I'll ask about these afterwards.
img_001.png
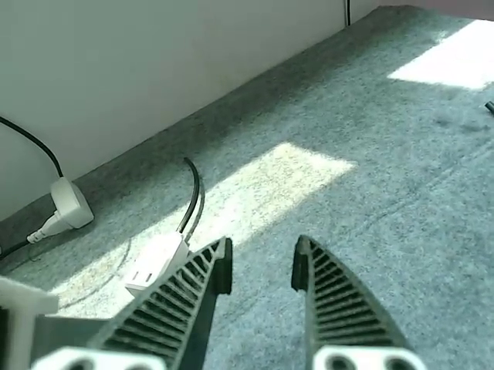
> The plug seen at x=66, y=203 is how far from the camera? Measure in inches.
13.4 in
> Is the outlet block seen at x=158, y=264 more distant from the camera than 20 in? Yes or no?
No
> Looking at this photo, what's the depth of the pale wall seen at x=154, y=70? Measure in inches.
16.5 in
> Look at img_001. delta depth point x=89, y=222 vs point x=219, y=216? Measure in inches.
2.2 in
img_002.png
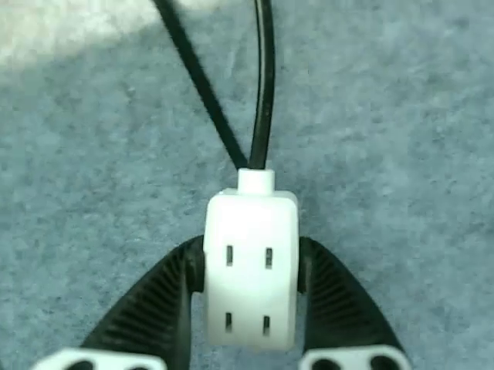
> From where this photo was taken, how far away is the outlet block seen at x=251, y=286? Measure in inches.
4.2 in
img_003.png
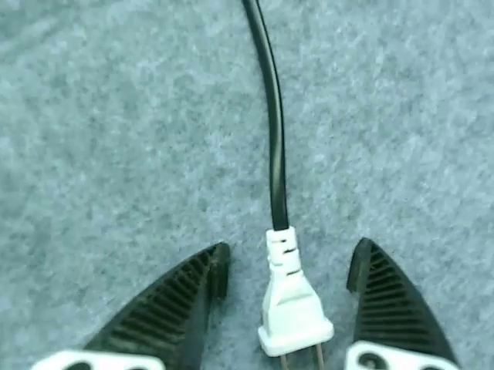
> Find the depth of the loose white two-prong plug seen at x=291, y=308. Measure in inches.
4.4 in
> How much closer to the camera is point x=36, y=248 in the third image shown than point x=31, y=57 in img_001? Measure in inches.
9.8 in
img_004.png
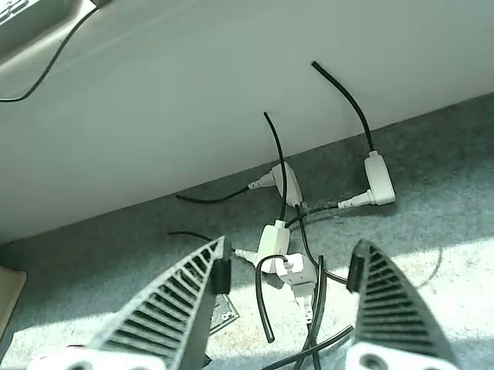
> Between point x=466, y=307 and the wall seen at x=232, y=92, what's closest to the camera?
Point x=466, y=307
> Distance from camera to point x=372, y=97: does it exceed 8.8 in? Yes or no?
Yes
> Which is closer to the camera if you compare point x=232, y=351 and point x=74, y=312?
Point x=232, y=351
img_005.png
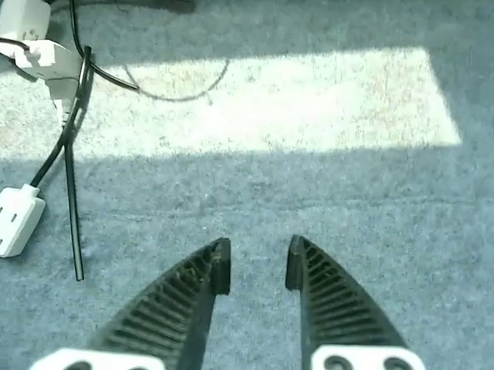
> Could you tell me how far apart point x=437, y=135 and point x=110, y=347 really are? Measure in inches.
11.8 in
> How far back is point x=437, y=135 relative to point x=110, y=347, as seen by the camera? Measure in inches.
8.6 in
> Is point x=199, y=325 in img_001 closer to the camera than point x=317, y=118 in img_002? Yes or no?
Yes
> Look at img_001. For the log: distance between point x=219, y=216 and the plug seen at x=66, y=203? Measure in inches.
6.2 in
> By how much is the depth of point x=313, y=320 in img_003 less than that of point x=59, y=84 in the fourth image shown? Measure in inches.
9.5 in
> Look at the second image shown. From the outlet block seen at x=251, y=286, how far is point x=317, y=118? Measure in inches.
2.8 in
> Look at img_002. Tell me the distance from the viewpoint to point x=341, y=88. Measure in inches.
5.2 in
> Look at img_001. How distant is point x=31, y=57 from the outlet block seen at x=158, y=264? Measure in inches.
10.4 in
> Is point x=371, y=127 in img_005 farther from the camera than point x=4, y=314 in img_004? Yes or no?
No
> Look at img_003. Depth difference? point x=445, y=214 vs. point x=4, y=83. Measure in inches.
1.2 in
